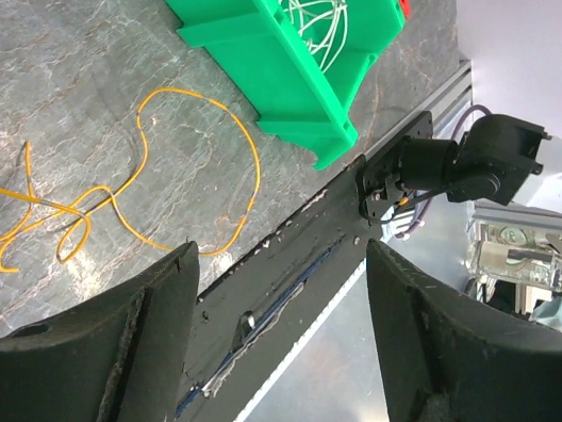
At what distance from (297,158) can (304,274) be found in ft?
0.36

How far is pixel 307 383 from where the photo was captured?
1.386 ft

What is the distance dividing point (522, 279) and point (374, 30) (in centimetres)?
66.0

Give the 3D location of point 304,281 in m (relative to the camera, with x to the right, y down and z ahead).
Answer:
(0.022, 0.066, 0.391)

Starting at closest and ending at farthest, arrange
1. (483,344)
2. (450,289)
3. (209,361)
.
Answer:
(483,344)
(450,289)
(209,361)

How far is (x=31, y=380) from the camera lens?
0.05 m

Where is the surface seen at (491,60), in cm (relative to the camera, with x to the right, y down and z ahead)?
(34.7, -24.8, 67.1)

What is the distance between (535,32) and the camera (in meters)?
0.61

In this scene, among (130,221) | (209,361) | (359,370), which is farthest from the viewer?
(359,370)

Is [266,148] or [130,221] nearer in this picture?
[130,221]

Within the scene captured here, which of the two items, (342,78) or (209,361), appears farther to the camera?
(342,78)

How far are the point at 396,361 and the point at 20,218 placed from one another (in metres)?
0.19

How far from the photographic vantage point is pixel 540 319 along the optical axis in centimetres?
146.1

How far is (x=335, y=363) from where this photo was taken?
463 millimetres

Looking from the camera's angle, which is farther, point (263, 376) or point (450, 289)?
point (263, 376)

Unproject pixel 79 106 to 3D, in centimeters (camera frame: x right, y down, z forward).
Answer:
(-10.6, -5.5, 21.7)

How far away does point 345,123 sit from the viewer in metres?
0.28

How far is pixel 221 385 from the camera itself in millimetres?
326

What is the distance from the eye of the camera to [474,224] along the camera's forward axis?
823 mm

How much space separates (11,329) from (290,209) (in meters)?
0.22

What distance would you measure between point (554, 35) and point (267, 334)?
0.60m

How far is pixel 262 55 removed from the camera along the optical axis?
24.6cm

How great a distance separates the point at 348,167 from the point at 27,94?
305 mm
